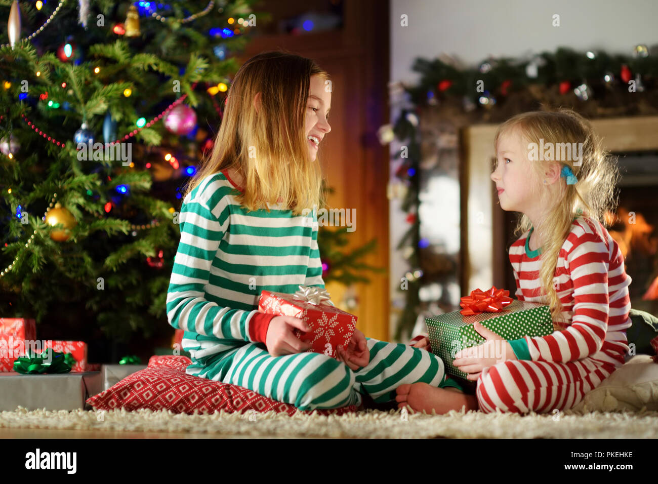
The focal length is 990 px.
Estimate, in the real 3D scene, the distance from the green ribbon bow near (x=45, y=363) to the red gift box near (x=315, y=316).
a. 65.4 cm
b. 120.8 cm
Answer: a
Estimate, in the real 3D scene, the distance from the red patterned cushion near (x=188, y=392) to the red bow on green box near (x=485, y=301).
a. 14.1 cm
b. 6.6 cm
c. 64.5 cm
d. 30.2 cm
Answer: c
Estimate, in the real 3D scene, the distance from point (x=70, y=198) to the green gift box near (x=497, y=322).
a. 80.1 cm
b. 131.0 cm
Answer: b
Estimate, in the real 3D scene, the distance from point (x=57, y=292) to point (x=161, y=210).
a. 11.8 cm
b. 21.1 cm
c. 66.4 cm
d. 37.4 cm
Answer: d
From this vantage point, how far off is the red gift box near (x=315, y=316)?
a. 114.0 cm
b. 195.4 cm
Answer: b
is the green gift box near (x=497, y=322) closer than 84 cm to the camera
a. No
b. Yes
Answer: a
